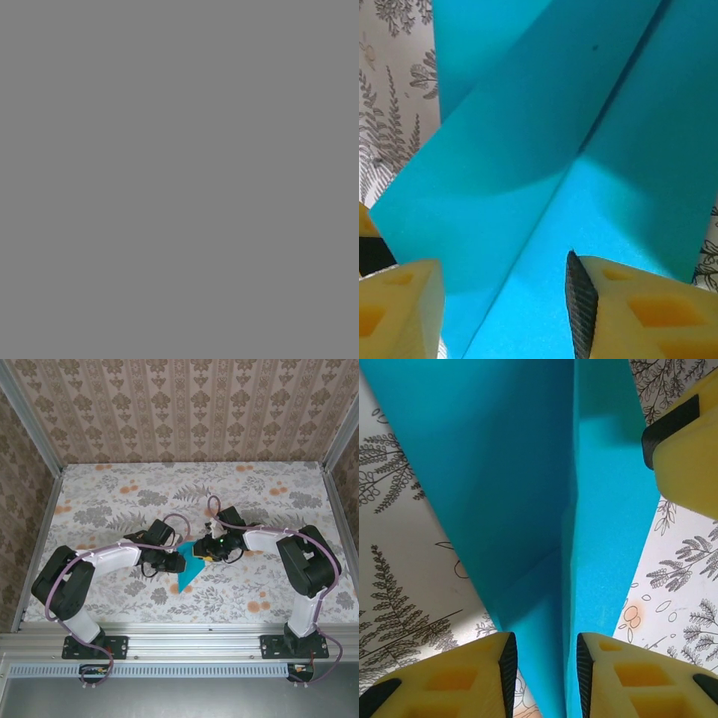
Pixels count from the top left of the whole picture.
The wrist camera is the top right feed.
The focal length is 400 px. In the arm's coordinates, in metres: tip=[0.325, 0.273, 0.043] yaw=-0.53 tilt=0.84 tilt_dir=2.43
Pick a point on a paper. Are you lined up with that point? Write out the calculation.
Paper: pixel (601, 94)
Spot straight below the gripper: (585, 226)
Error right in the image ≈ 0.005 m
Error up in the image ≈ 0.040 m
Image right, in the arm's axes = (cos(yaw), sin(yaw)) = (cos(-0.53), sin(-0.53)) = (0.863, -0.506)
Image up, in the arm's axes = (-sin(yaw), cos(yaw)) = (0.506, 0.863)
Move = error right · image right + error up · image up = 0.005 · (0.863, -0.506) + 0.040 · (0.506, 0.863) = (0.025, 0.032) m
New position = tip + move = (0.325, 0.273) + (0.025, 0.032) = (0.350, 0.305) m
Length of the move = √(0.025² + 0.032²) = 0.041 m
Lined up (within 0.02 m)? 0.041 ≥ 0.02, so no
